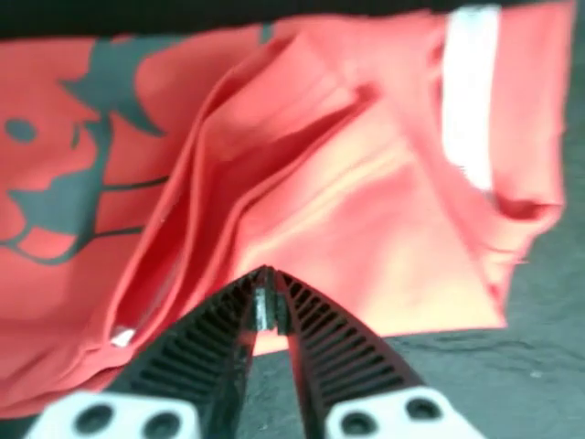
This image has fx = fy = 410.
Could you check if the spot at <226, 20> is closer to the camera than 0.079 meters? No
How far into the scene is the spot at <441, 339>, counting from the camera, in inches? About 7.1 inches
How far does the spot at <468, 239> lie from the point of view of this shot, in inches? About 5.7 inches
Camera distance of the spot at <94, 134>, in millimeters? About 142 millimeters
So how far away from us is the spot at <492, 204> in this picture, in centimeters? About 14.0 centimeters
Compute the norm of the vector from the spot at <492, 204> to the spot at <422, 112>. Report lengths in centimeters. About 3.9 centimeters
